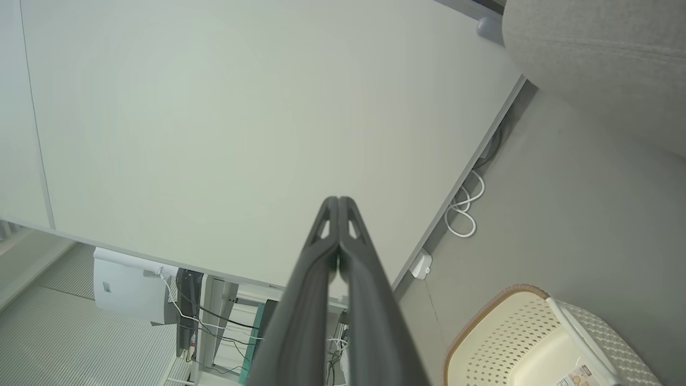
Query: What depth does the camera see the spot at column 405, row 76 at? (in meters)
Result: about 0.619 meters
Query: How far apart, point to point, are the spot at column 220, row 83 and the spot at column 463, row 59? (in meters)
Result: about 0.575 meters
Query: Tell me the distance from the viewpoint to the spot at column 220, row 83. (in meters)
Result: about 0.610 meters
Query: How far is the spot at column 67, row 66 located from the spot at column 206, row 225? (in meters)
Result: about 0.516 meters
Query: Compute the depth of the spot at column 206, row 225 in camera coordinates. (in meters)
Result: about 0.809 meters
